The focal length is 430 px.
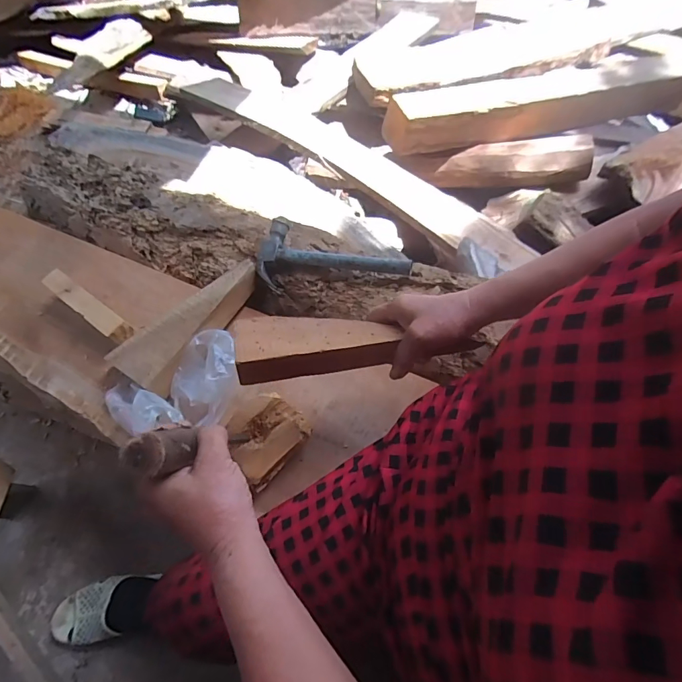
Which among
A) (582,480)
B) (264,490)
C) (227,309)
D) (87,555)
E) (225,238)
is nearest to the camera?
(582,480)

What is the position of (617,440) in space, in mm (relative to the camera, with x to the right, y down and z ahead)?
(113, 41, 180)

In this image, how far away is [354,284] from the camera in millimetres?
651

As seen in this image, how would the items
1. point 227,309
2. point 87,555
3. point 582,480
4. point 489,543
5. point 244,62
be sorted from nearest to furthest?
point 582,480, point 489,543, point 227,309, point 87,555, point 244,62

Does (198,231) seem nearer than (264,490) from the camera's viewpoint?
No

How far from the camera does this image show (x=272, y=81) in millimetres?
1428

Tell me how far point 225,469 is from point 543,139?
114.4cm

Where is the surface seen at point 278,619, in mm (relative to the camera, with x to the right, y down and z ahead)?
(-38, 167, 259)

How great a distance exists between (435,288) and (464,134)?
0.655 meters

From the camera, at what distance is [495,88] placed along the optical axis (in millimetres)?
1093

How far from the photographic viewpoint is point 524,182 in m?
1.093

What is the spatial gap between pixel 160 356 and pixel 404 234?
2.290 feet

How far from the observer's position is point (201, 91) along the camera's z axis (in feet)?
3.892

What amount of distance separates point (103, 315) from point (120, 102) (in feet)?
4.069

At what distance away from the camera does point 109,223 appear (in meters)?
0.875

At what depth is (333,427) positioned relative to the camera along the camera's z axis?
57.1 cm

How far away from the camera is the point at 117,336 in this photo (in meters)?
0.656

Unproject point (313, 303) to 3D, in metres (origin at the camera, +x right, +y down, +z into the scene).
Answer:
(-0.043, -0.059, 0.665)

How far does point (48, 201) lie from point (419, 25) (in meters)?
1.233

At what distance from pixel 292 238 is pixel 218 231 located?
0.144m

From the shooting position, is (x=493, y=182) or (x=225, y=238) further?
(x=493, y=182)

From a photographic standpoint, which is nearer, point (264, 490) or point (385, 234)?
point (264, 490)

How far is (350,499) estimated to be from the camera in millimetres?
408
